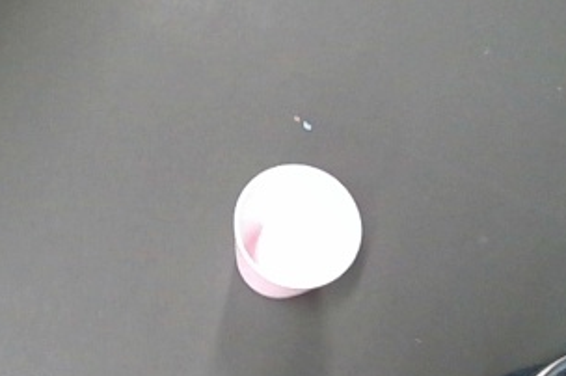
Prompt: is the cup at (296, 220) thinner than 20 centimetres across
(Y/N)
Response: Y.

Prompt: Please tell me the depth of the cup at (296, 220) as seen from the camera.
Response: 0.446 metres.

